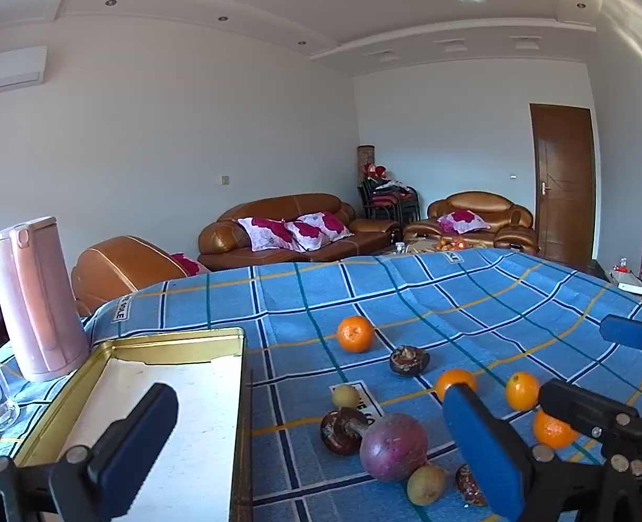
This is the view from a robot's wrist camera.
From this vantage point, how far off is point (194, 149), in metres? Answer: The depth is 2.648 metres.
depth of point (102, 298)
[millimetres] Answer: 1307 millimetres or so.
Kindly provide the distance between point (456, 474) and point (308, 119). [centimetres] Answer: ~413.4 centimetres
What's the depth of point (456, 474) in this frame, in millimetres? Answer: It's 175 millimetres away.
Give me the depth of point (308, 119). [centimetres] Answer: It's about 380.4 centimetres away.
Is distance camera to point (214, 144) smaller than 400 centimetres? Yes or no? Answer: Yes.
